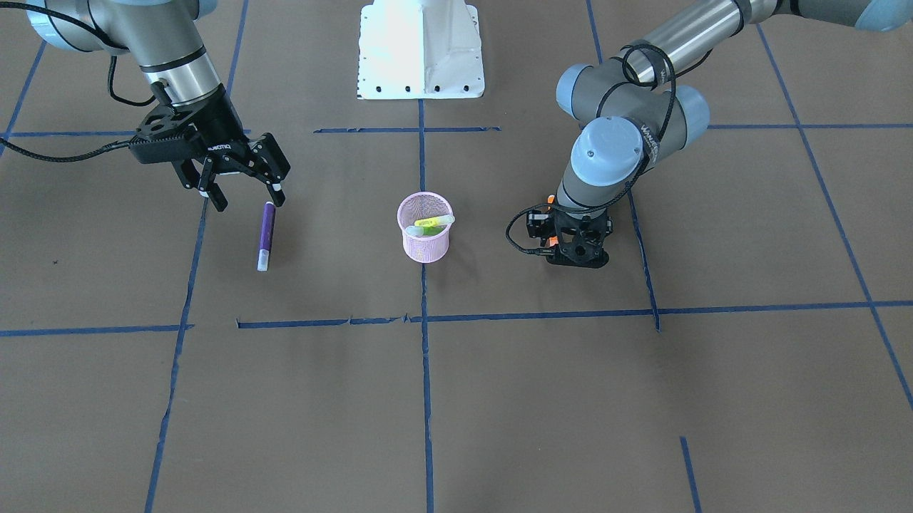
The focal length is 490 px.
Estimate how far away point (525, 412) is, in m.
0.78
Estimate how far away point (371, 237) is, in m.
0.89
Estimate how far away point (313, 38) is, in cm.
108.1
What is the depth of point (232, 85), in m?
1.02
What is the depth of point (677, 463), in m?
0.75
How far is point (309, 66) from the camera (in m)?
1.05
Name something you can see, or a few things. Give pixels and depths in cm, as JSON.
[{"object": "purple highlighter pen", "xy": [267, 226], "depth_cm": 88.1}, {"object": "yellow highlighter pen", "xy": [431, 222], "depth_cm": 83.6}, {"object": "pink mesh pen holder", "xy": [416, 206], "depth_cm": 85.7}]
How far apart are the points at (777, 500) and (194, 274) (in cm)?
100.2
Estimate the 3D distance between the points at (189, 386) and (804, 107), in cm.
132.0
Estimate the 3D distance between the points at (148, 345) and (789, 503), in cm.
103.1
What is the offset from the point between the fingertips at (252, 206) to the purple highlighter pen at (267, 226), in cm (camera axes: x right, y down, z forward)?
-4.2, 1.9, 16.6
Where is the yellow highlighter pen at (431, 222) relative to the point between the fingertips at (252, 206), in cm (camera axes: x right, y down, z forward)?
25.3, 1.5, 12.1
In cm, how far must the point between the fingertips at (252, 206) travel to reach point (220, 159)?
8.6
